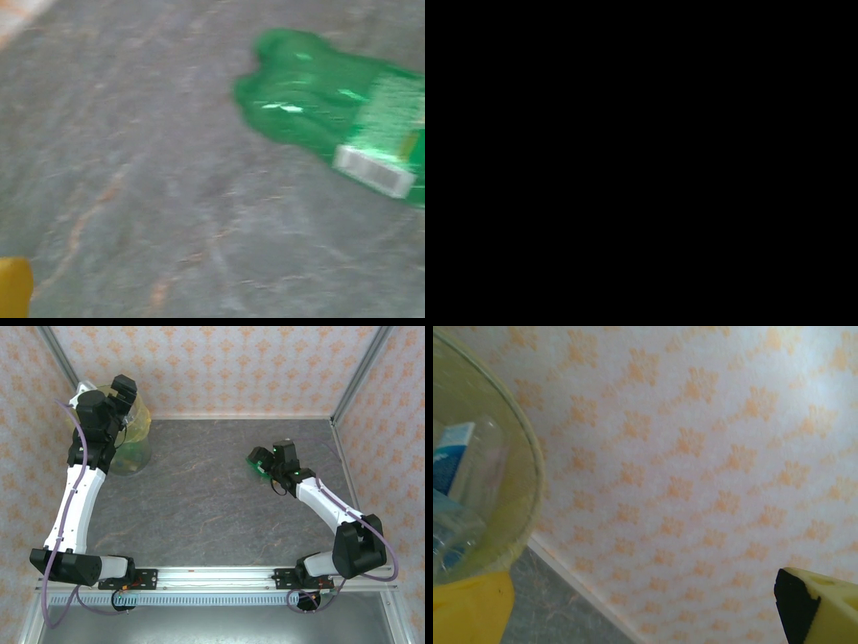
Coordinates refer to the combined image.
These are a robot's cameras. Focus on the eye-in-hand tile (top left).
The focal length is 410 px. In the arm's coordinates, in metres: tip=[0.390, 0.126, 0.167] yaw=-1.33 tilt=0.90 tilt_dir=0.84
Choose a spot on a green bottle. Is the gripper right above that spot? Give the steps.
Green bottle: at (380, 129)
Spot straight below the gripper: (406, 251)
Gap right in the picture ≈ 0.010 m (measured in the arm's xy plane; from this camera angle, the point appears left of the landing spot)
Gap up in the picture ≈ 0.052 m
Picture right, in the arm's axes = (cos(yaw), sin(yaw)) = (cos(-1.33), sin(-1.33)) = (0.238, -0.971)
Picture up, in the arm's axes = (-sin(yaw), cos(yaw)) = (0.971, 0.238)
Move = gap right × picture right + gap up × picture up = 0.010 × (0.238, -0.971) + 0.052 × (0.971, 0.238) = (0.053, 0.003) m
Goal = tip + move = (0.390, 0.126) + (0.053, 0.003) = (0.443, 0.129) m
Distance to move = √(0.053² + 0.003²) = 0.053 m
Lined up (within 0.02 m)? 0.053 ≥ 0.02, so no
